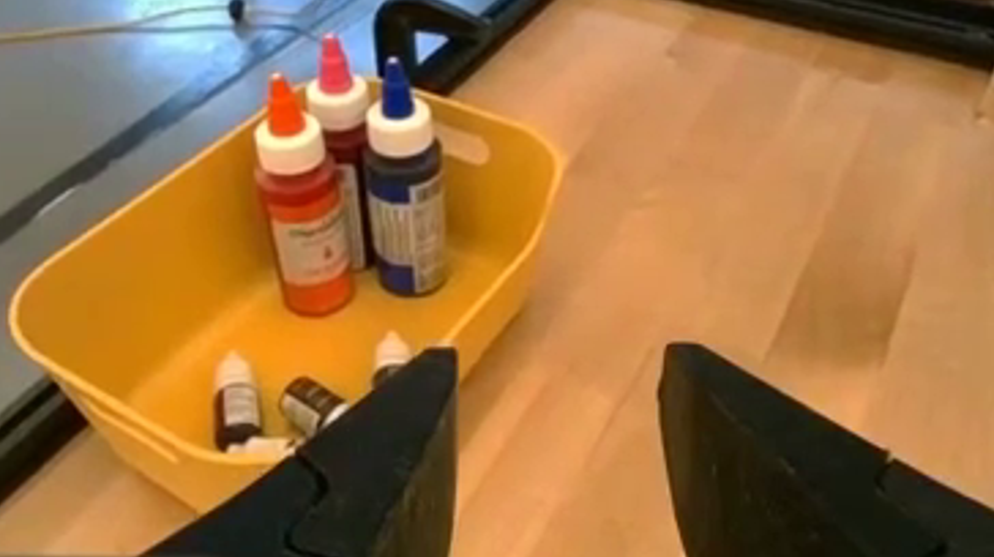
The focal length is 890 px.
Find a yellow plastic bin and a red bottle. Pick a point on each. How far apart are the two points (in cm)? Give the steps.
Yellow plastic bin: at (148, 296), depth ≈ 38.1 cm
Red bottle: at (296, 170), depth ≈ 37.1 cm
Offset in the image plane ≈ 8.5 cm
Depth offset = 38.1 - 37.1 = 1.0 cm
Distance = sqrt(offset in the image plane^2 + depth offset^2) = sqrt(8.5^2 + 1.0^2) = 8.6 cm
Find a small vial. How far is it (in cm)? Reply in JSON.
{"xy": [301, 402], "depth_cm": 36.1}
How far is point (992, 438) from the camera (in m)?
0.361
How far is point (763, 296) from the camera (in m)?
0.426
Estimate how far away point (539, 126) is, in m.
0.537
